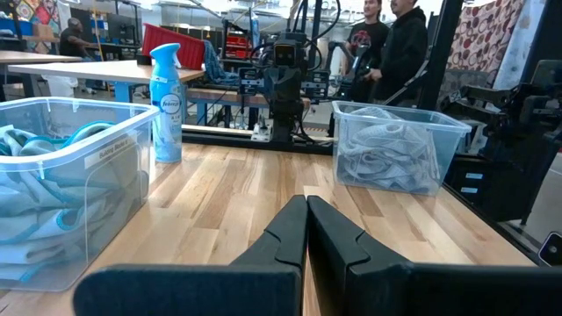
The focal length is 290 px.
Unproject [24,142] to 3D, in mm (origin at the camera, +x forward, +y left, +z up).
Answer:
(336, 309, 21)

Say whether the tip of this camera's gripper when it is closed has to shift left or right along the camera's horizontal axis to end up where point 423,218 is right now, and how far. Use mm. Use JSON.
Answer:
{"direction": "right", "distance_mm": 237}

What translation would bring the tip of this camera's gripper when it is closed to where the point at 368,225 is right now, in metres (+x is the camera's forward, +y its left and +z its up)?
(0.349, -0.128, -0.085)

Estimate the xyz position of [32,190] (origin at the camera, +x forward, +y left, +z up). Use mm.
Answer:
(238, 212, -25)

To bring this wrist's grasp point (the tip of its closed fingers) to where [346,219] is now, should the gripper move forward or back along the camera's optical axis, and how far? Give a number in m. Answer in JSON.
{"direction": "back", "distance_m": 0.030}

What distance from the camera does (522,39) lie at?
2.313 m

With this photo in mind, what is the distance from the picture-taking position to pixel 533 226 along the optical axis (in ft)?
7.850

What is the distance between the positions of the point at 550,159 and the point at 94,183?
309.5 cm

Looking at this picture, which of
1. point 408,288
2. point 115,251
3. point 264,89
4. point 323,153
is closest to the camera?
point 408,288

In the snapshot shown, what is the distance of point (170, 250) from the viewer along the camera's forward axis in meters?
0.358

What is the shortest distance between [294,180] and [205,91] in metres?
1.347

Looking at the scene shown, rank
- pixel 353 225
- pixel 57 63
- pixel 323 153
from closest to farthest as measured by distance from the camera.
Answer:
pixel 353 225 < pixel 323 153 < pixel 57 63

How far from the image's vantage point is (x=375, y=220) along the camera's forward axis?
47.2cm

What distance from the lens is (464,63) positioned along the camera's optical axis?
2.881 m

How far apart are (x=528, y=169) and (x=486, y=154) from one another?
2.099m

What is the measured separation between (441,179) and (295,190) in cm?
29.9

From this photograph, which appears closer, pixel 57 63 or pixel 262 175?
pixel 262 175

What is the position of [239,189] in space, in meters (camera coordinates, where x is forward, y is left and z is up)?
(0.536, 0.082, -0.054)

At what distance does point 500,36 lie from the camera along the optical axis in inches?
99.32

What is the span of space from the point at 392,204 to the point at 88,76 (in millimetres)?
1491

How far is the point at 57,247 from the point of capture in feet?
0.913

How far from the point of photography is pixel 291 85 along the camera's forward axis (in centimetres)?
55.8

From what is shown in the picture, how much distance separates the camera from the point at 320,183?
1.957 feet

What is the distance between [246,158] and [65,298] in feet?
1.496

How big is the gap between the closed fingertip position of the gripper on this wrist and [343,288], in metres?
0.048

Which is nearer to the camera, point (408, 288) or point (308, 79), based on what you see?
point (408, 288)

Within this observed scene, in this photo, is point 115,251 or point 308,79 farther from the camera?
point 308,79
